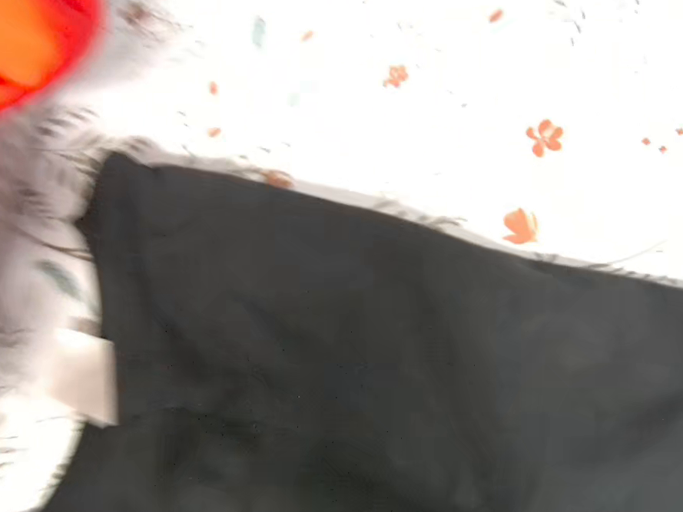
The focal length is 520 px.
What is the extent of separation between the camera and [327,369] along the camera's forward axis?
19.6cm

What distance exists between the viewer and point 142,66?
271mm

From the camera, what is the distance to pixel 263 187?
22.3cm

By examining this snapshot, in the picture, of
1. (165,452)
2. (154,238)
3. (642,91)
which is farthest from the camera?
(642,91)

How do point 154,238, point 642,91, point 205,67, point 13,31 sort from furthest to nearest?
point 205,67
point 642,91
point 154,238
point 13,31

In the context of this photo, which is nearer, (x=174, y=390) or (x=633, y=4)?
(x=174, y=390)

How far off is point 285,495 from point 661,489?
12.9 centimetres

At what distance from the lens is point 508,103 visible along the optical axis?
9.63 inches

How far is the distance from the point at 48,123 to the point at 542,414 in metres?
0.264

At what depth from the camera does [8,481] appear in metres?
0.199

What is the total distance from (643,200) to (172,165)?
0.643 feet

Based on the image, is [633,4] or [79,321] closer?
[79,321]

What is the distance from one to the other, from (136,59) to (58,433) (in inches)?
7.02

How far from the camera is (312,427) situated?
189 millimetres

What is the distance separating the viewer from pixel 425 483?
0.177 metres

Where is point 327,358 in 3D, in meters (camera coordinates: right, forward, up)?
(-0.006, 0.197, -0.038)

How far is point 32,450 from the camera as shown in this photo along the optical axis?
20.3 centimetres

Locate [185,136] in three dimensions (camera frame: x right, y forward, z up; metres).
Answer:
(-0.076, 0.254, 0.053)

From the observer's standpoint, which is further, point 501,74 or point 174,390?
point 501,74

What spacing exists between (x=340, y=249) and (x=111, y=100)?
0.148 meters

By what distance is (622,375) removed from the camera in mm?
191

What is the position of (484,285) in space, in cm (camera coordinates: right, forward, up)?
(5.2, 19.8, -1.2)

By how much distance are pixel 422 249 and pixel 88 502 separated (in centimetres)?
16.3
